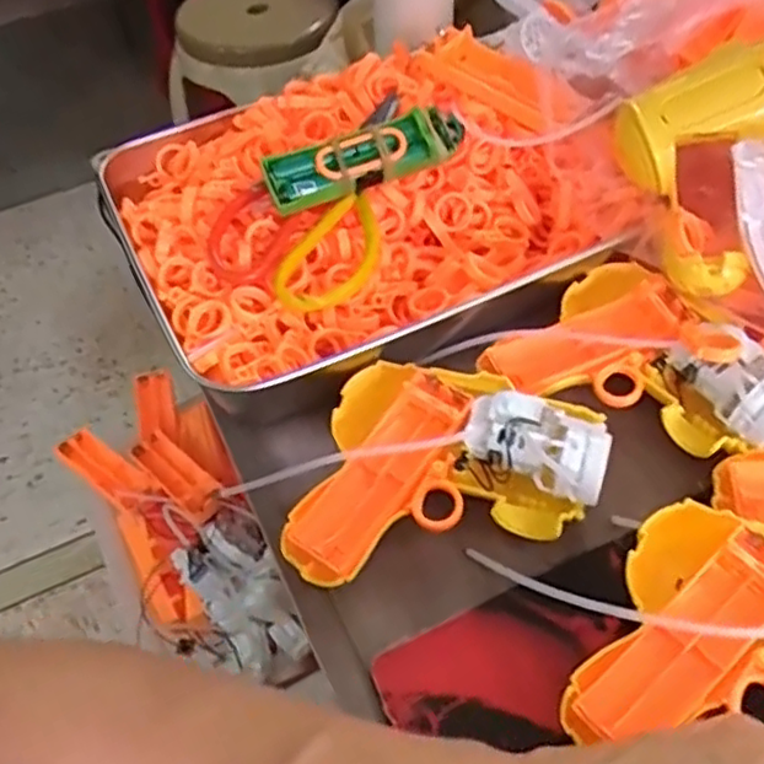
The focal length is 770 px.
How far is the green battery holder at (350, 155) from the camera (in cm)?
44.7
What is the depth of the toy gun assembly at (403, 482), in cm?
36.8
